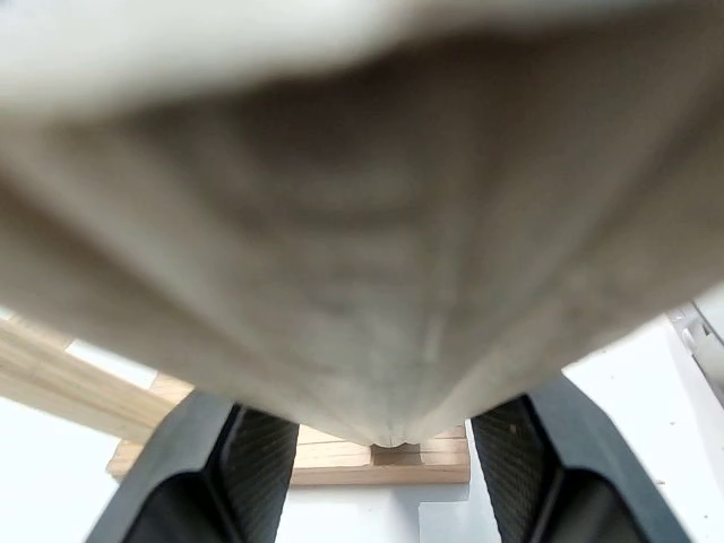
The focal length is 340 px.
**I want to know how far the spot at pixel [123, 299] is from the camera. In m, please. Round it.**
Its depth is about 0.04 meters.

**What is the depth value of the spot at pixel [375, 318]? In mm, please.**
48 millimeters or so.

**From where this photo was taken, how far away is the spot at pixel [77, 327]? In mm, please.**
That's 44 millimeters.

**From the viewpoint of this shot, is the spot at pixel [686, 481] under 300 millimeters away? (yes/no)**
yes

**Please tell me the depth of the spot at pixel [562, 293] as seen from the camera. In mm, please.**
About 47 millimeters from the camera.

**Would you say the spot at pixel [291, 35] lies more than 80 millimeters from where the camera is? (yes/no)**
no

